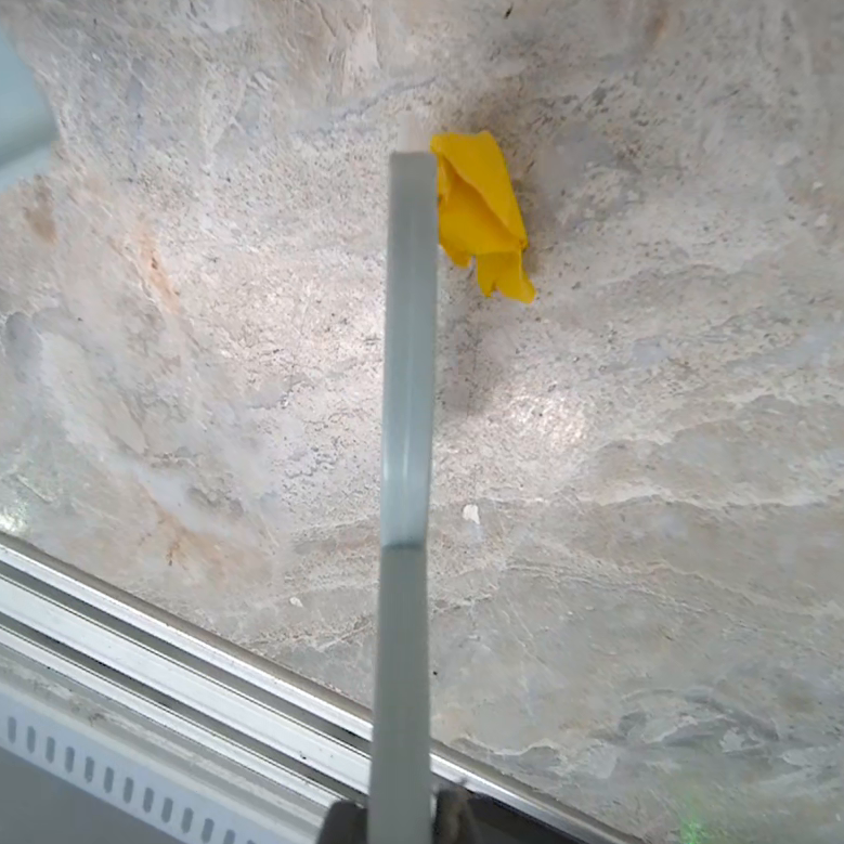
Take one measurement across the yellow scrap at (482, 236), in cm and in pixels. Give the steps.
Actual span ≈ 4.1 cm
Edge pixels: (468, 134), (491, 295)
Apparent span = √((491 − 468)² + (295 − 134)²) = 163 px
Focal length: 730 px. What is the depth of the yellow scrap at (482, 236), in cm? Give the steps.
Distance = focal length × actual span ÷ apparent span = 730 × 4.1 ÷ 163 = 18.4 cm
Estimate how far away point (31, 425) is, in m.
0.284
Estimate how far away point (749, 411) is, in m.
0.204
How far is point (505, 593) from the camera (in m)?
0.253
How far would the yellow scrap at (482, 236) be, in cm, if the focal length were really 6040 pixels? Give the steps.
Distance = focal length × actual span ÷ apparent span = 6040 × 4.1 ÷ 163 = 151.9 cm
